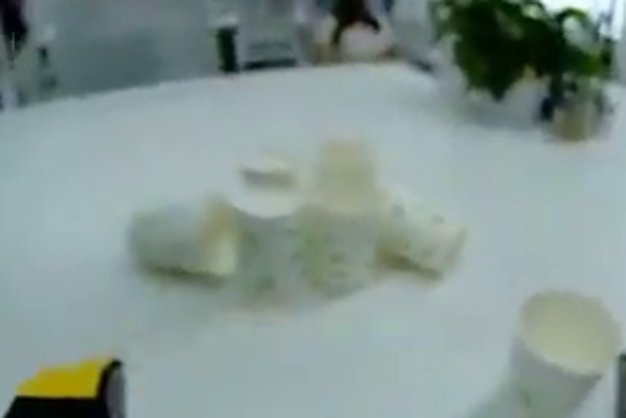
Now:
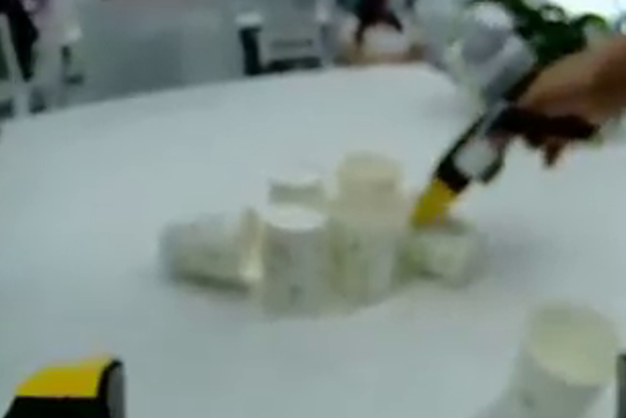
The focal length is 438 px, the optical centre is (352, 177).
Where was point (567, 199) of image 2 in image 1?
[550, 191]
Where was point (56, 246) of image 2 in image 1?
[25, 239]
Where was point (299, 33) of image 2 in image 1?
[277, 35]
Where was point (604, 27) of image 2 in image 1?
[585, 23]
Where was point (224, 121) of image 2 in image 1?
[199, 116]
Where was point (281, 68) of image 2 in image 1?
[258, 67]
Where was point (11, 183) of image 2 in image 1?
out of view
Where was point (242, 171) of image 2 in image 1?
[216, 164]
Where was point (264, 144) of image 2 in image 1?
[240, 138]
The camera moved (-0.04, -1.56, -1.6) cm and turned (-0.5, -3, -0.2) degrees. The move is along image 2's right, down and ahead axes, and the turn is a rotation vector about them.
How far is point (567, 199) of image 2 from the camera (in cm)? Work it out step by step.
Match in image 1: (550, 191)
Lens distortion: too large to triangulate
Estimated depth ≈ 59.8 cm
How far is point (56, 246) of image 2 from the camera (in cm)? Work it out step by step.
Match in image 1: (25, 239)
Lens distortion: too large to triangulate
Estimated depth ≈ 41.3 cm
